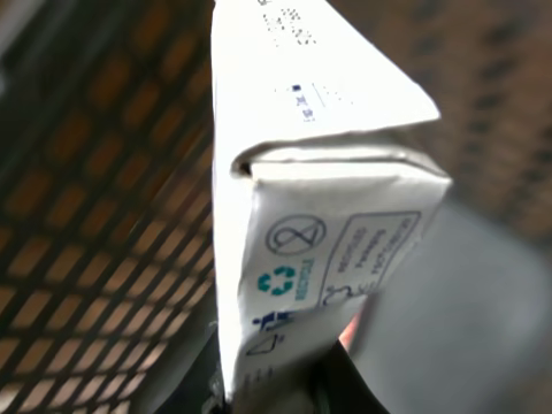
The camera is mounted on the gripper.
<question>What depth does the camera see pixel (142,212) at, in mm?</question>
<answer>about 255 mm</answer>
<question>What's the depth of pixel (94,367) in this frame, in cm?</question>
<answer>about 29.5 cm</answer>
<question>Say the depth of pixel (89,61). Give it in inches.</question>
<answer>about 7.4 in</answer>
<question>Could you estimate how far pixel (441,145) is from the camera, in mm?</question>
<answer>about 243 mm</answer>
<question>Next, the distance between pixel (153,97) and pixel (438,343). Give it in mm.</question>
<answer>about 262 mm</answer>
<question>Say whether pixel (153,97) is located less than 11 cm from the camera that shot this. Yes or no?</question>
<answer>no</answer>
